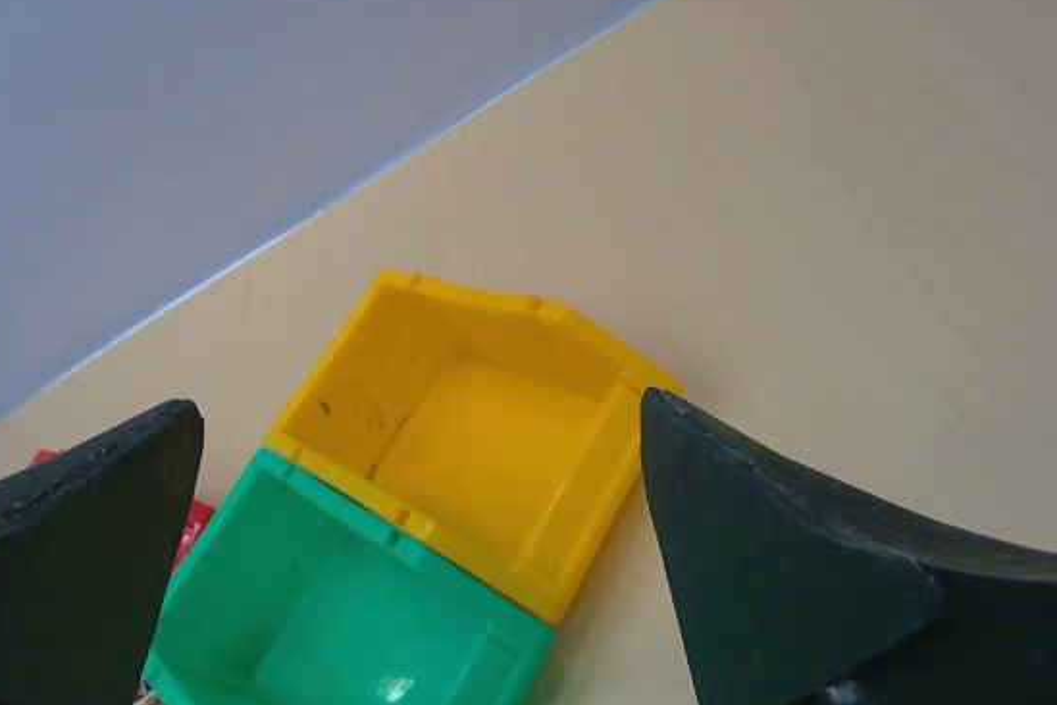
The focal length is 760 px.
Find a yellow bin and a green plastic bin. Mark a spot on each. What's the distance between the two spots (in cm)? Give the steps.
Yellow bin: at (472, 415), depth: about 42.8 cm
Green plastic bin: at (322, 646), depth: about 40.3 cm
Offset in the image plane: about 14.5 cm
Depth offset = 42.8 - 40.3 = 2.5 cm
Straight-line distance = sqrt(offset in the image plane^2 + depth offset^2) = sqrt(14.5^2 + 2.5^2) = 14.7 cm
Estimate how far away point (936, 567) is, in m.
0.065
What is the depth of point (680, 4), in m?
0.561
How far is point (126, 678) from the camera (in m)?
0.114
